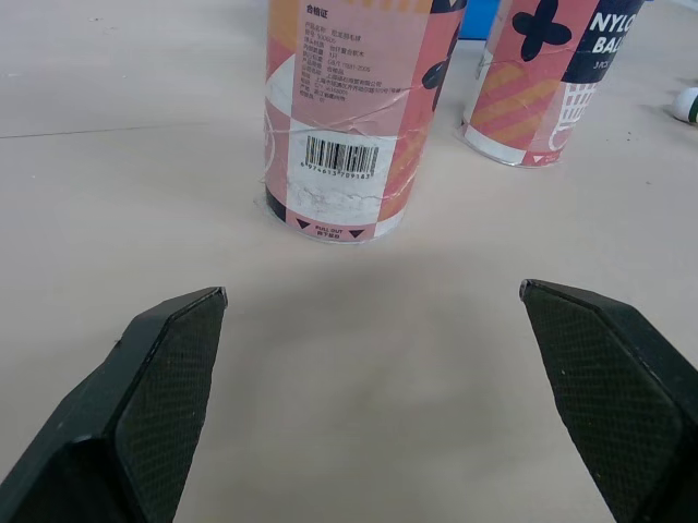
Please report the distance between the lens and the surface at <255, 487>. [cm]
9.3cm.
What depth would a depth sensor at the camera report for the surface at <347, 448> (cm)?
11.3cm.
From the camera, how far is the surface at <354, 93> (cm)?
13.9cm.
